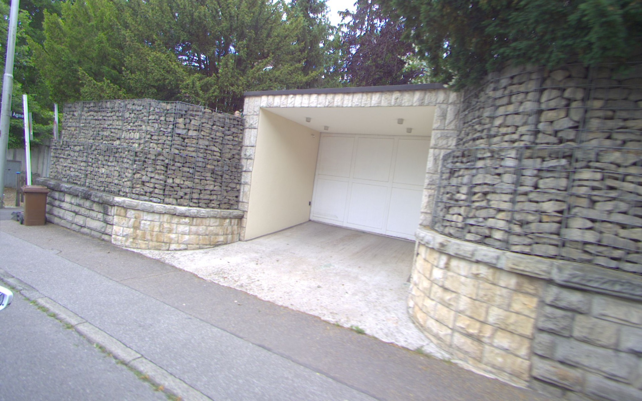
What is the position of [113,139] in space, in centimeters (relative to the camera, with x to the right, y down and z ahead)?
(-471, -151, 744)

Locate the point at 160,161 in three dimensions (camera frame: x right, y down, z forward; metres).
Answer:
(-3.22, -0.92, 6.57)

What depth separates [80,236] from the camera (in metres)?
7.32

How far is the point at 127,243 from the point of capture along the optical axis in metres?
6.55

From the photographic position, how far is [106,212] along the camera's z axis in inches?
269

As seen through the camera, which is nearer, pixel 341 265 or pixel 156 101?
pixel 341 265

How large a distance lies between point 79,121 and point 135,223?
12.8ft

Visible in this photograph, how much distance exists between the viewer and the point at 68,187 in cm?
777

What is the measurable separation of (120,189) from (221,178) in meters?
2.05

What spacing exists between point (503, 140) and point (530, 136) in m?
0.27

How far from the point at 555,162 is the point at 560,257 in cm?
85

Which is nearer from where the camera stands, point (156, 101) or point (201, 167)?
point (201, 167)

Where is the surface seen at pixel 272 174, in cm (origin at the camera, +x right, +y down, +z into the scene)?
(-122, -81, 797)

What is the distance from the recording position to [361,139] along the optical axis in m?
8.80

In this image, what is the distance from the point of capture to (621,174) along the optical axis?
2824 millimetres

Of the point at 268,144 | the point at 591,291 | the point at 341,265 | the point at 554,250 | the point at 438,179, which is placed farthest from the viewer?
the point at 268,144

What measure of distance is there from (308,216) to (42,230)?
251 inches

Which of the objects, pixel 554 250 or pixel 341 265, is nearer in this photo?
pixel 554 250

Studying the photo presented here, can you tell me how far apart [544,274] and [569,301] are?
0.28 metres

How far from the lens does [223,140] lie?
23.6ft

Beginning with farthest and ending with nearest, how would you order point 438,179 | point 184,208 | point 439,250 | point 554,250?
1. point 184,208
2. point 438,179
3. point 439,250
4. point 554,250

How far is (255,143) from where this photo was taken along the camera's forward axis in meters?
7.36

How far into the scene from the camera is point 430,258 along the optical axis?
13.0ft
